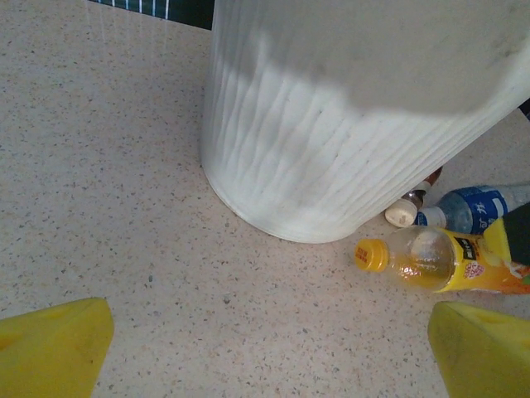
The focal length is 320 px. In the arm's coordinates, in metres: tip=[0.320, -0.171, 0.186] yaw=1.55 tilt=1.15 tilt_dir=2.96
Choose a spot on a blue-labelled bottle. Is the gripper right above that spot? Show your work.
Blue-labelled bottle: at (466, 211)
Spot straight below the gripper: (189, 390)
Error right in the image ≈ 0.269 m
Error up in the image ≈ 0.178 m
Image right, in the arm's axes = (cos(yaw), sin(yaw)) = (cos(1.55), sin(1.55)) = (0.021, 1.000)
Image up, in the arm's axes = (-sin(yaw), cos(yaw)) = (-1.000, 0.021)
Move = error right * image right + error up * image up = 0.269 * (0.021, 1.000) + 0.178 * (-1.000, 0.021) = (-0.172, 0.273) m
Goal = tip + move = (0.320, -0.171) + (-0.172, 0.273) = (0.148, 0.102) m
Distance to move = sqrt((-0.172)^2 + 0.273^2) = 0.323 m
Lined up (within 0.02 m)? 0.323 >= 0.02, so no
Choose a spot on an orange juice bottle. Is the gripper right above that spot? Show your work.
Orange juice bottle: at (435, 259)
Spot straight below the gripper: (189, 390)
Error right in the image ≈ 0.203 m
Error up in the image ≈ 0.109 m
Image right, in the arm's axes = (cos(yaw), sin(yaw)) = (cos(1.55), sin(1.55)) = (0.021, 1.000)
Image up, in the arm's axes = (-sin(yaw), cos(yaw)) = (-1.000, 0.021)
Move = error right * image right + error up * image up = 0.203 * (0.021, 1.000) + 0.109 * (-1.000, 0.021) = (-0.105, 0.205) m
Goal = tip + move = (0.320, -0.171) + (-0.105, 0.205) = (0.215, 0.034) m
Distance to move = sqrt((-0.105)^2 + 0.205^2) = 0.230 m
Lined up (within 0.02 m)? 0.230 >= 0.02, so no
